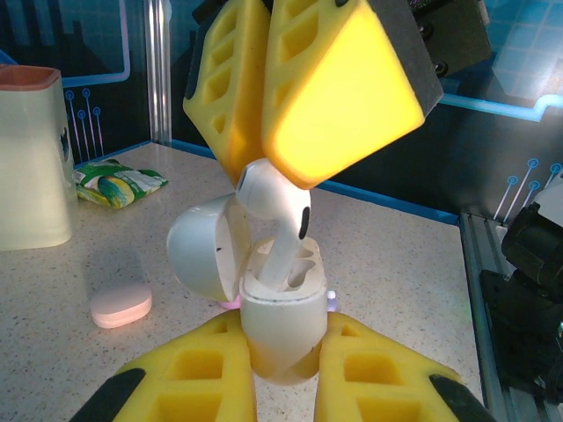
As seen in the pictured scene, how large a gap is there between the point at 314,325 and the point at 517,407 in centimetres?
36.6

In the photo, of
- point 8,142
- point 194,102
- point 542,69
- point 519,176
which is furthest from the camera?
point 519,176

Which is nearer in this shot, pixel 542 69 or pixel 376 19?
pixel 376 19

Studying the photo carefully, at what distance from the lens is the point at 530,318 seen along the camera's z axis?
0.377 metres

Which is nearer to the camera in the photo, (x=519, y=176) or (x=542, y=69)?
(x=542, y=69)

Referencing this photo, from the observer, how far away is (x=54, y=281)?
0.389 metres

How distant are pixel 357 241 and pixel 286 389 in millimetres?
286

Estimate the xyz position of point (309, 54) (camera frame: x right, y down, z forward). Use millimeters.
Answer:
(6, -32, 70)

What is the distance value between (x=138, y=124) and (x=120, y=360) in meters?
0.646

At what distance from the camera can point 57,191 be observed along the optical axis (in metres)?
0.419

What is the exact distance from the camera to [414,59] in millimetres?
82

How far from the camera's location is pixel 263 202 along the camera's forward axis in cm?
7.1

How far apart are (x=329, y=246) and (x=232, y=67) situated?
450 millimetres

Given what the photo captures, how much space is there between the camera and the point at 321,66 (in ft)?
0.220

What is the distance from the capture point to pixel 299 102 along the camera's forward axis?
68 mm

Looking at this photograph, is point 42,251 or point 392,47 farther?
point 42,251

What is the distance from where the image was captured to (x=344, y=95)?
7.1 centimetres

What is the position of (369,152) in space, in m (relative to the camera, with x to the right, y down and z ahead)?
(0.020, -0.013, 0.078)

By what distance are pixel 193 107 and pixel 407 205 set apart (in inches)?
26.94

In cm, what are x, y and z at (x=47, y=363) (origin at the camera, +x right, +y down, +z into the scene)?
(-20.8, 13.6, 30.2)

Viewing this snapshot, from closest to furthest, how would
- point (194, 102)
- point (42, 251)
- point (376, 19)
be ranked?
point (376, 19)
point (194, 102)
point (42, 251)

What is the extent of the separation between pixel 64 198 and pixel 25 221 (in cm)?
5.0

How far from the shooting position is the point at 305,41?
0.261ft
